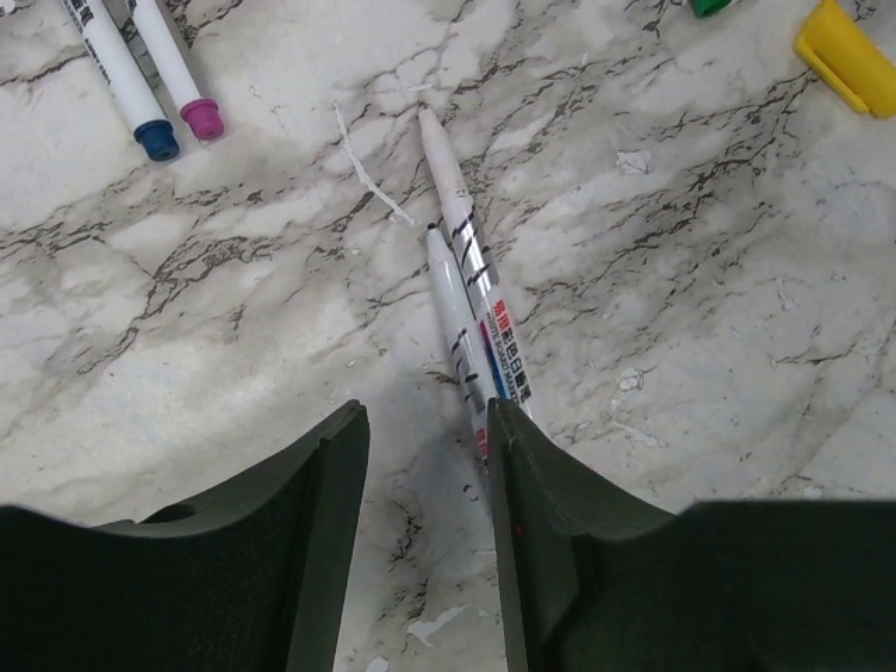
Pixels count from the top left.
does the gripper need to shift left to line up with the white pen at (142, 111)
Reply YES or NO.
YES
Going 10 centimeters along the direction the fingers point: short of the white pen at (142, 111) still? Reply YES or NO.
NO
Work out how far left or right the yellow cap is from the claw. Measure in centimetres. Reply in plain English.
Close to 12 centimeters right.
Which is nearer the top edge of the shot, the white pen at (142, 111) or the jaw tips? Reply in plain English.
The white pen at (142, 111) is closer to the top edge than the jaw tips.
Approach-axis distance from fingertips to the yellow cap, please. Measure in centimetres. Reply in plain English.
Still 10 centimeters.
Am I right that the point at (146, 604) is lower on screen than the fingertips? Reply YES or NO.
YES.
